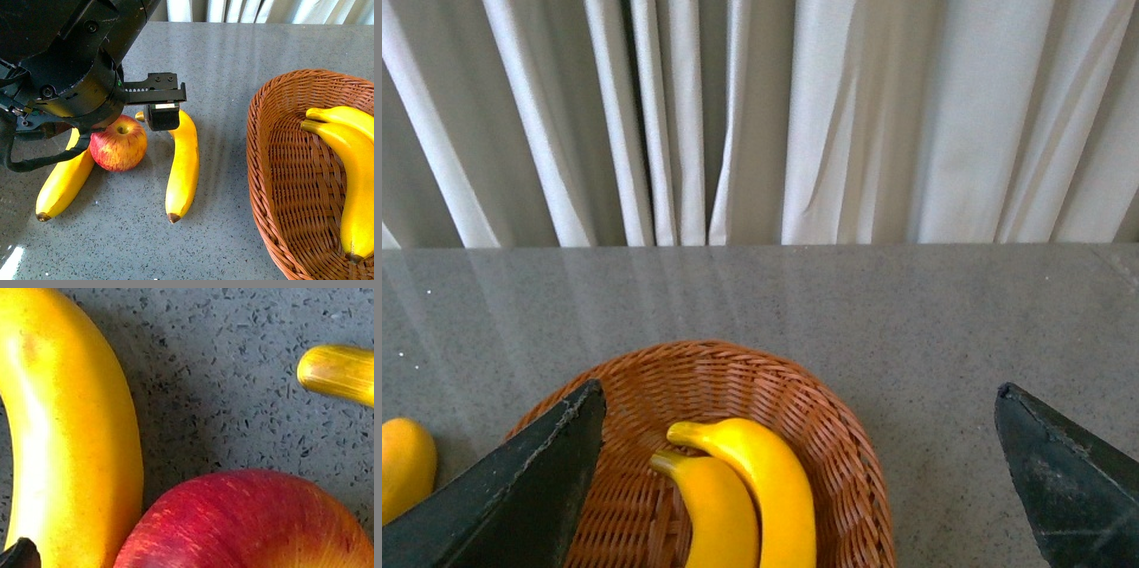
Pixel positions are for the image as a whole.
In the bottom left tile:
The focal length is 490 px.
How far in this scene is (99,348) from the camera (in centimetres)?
15.5

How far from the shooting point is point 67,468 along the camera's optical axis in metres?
0.141

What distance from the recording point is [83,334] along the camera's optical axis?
154mm

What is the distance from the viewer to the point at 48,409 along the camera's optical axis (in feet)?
0.475

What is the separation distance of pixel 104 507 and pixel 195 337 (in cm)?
7.6

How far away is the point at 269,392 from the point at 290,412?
0.011 m

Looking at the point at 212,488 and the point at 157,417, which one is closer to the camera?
the point at 212,488

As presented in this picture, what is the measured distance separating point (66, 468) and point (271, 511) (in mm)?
64

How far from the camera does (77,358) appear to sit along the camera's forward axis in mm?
149

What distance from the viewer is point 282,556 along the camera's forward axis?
0.106 m

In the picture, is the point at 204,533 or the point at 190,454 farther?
the point at 190,454

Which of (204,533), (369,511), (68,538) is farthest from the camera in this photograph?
(369,511)

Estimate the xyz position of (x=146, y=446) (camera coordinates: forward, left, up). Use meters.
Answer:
(0.179, 0.015, -0.007)

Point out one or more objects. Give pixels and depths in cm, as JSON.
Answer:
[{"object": "flanking bananas", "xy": [61, 461], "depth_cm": 14.2}]

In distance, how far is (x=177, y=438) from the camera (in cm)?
17.8

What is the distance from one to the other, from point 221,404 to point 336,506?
0.232 ft

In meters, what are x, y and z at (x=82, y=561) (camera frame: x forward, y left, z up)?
(0.138, 0.030, -0.038)

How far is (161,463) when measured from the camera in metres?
0.177
